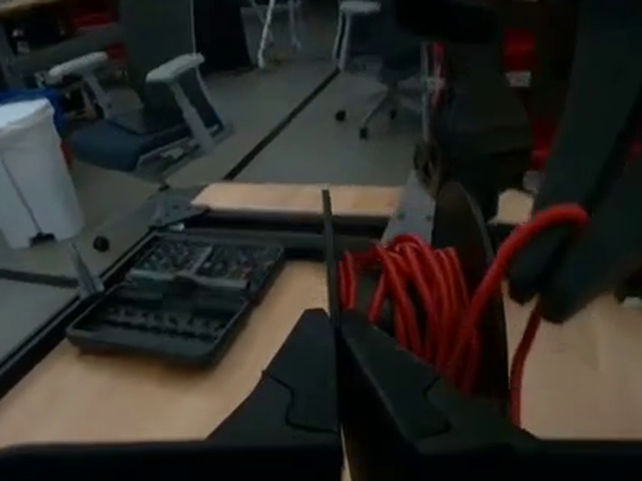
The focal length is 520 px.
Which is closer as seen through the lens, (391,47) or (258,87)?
(391,47)

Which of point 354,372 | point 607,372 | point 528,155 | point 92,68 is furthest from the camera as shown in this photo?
point 92,68

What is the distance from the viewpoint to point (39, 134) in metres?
2.149

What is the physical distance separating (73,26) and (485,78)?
3.850 metres

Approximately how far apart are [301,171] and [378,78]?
2.291ft

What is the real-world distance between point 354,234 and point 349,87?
11.526 feet

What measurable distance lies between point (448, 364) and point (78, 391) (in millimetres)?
420

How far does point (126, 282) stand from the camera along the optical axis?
0.545m

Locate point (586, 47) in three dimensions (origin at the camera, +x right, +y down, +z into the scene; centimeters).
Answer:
(5.5, -4.0, 11.2)

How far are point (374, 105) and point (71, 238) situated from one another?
203.2 cm

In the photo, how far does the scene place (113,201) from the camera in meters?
2.679

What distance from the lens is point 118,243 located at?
2263 mm

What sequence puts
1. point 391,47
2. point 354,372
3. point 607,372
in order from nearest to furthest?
point 354,372 < point 607,372 < point 391,47

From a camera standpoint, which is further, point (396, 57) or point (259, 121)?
point (259, 121)

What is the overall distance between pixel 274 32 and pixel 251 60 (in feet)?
1.255

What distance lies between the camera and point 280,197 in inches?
27.85

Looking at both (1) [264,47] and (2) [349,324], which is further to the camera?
(1) [264,47]

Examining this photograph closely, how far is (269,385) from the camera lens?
7.2 centimetres

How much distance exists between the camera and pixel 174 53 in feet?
6.253

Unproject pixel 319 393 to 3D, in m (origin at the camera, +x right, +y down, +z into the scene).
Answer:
(0.000, 0.021, 0.070)

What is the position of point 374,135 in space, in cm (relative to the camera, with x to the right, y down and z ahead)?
(30.0, -60.0, 301.8)

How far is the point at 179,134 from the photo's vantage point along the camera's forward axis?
195.3cm

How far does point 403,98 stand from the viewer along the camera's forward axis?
318.4cm
